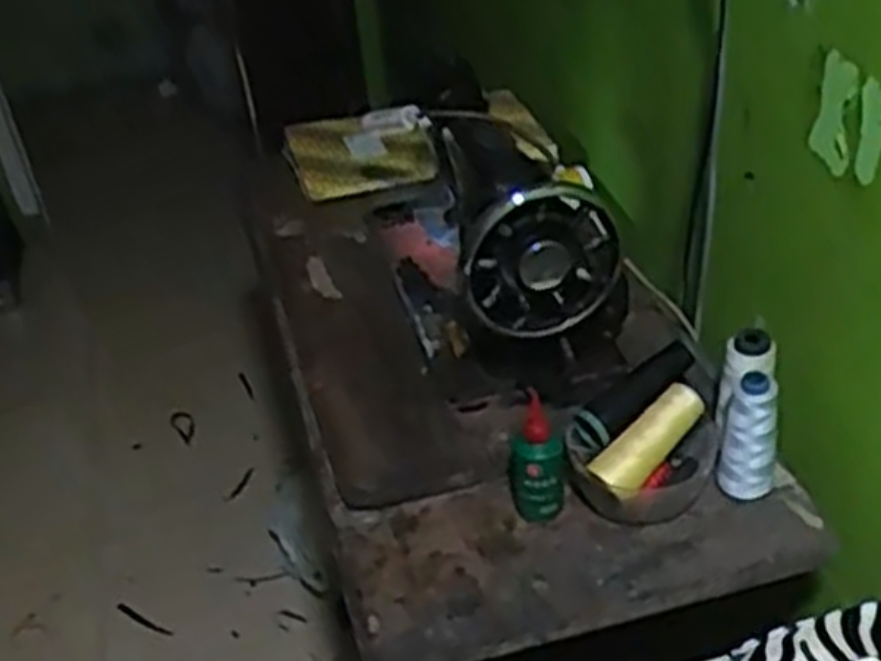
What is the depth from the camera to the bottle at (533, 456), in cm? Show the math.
Edges: (533, 389), (532, 522)
Real size parallel to the image plane ≈ 10.9 cm
Size in the image = √((533 - 532)² + (522 - 389)²) = 133 px
Focal length ≈ 1140 px
Distance from the camera = focal length · real size / size in the image = 1140 · 10.9 / 133 = 93.4 cm
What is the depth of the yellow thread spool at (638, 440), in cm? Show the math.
Edges: (605, 485), (700, 396)
Real size parallel to the image plane ≈ 10.6 cm
Size in the image = √((700 - 605)² + (485 - 396)²) = 130 px
Distance from the camera = focal length · real size / size in the image = 1140 · 10.6 / 130 = 93.0 cm
